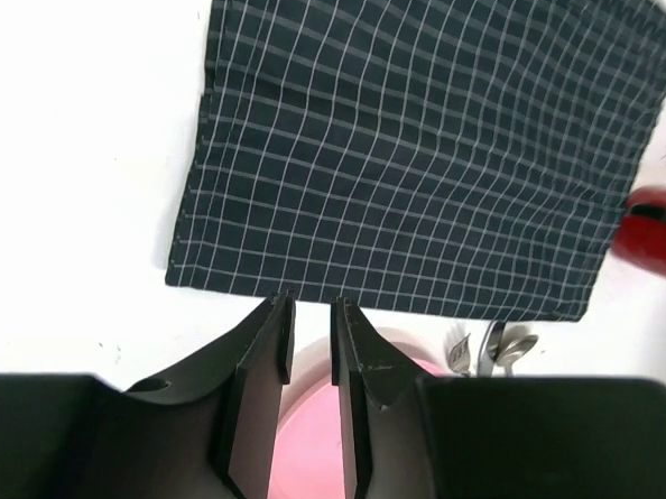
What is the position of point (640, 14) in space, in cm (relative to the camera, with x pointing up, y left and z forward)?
(20.3, -26.5, 38.2)

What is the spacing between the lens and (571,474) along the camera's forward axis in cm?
2.9

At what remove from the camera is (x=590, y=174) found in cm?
41.0

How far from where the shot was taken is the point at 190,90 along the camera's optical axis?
263mm

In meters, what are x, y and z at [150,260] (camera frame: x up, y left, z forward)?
(-0.007, 0.119, 0.285)

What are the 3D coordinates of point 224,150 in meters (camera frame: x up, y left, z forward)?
(0.061, 0.067, 0.274)

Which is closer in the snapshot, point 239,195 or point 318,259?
point 239,195

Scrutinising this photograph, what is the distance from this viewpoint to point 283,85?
27.5 cm

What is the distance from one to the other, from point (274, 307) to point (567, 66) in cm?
35.7

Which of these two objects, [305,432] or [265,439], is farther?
[305,432]

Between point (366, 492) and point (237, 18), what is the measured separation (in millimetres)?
261

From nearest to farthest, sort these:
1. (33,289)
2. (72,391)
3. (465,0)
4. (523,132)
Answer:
(72,391) < (33,289) < (465,0) < (523,132)

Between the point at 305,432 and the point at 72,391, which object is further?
the point at 305,432

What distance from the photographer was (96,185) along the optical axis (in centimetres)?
25.8

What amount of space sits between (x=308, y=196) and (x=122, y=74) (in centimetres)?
13.3

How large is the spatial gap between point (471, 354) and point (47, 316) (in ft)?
1.20

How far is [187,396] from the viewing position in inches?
2.60

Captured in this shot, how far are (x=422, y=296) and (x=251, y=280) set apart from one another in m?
0.15

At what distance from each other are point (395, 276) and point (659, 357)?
0.48 meters

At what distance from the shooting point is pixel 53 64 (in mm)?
232

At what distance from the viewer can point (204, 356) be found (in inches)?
3.61

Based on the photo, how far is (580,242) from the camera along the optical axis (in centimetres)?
43.0

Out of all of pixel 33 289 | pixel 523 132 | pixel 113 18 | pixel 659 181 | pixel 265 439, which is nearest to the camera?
pixel 265 439
